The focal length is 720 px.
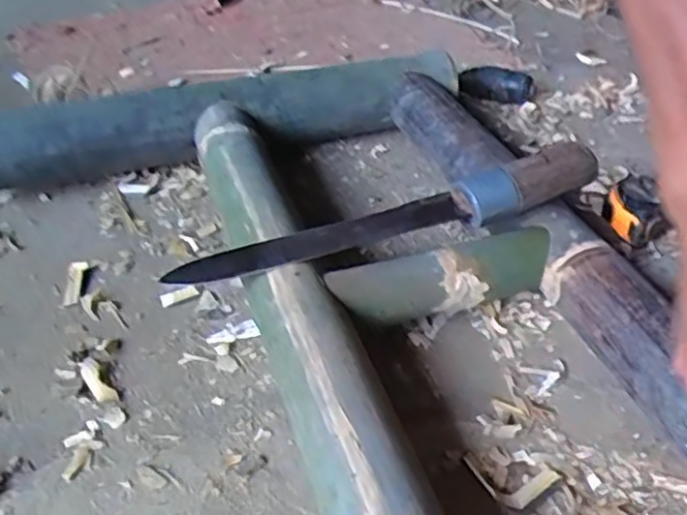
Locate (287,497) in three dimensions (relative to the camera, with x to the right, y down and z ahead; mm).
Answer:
(-32, 138, 416)

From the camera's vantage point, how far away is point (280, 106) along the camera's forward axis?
689 millimetres

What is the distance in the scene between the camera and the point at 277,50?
941mm

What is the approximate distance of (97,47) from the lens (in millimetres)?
1068

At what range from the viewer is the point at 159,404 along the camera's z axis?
1.563 ft

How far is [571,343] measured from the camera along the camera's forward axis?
0.503 metres

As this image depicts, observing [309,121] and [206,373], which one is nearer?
[206,373]

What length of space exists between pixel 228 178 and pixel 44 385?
0.199 metres

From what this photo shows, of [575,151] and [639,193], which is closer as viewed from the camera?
[575,151]

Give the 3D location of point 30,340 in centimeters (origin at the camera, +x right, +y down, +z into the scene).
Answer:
(-23.0, 6.1, 53.6)

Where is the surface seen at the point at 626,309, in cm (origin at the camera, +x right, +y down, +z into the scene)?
(17.4, 3.2, 43.8)

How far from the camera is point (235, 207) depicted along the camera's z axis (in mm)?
540

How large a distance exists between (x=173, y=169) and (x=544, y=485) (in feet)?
1.512

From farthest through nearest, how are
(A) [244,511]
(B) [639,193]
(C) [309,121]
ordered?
(C) [309,121] > (B) [639,193] > (A) [244,511]

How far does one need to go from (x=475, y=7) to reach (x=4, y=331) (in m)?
0.767

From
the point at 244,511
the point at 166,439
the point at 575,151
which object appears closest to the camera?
the point at 244,511

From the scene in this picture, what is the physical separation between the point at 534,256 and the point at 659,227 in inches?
5.78

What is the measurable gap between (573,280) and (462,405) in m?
0.111

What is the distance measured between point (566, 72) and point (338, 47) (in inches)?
11.14

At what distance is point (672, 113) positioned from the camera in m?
0.279

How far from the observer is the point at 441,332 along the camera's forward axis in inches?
20.36

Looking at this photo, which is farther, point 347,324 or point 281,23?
point 281,23

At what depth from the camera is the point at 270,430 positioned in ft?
1.485
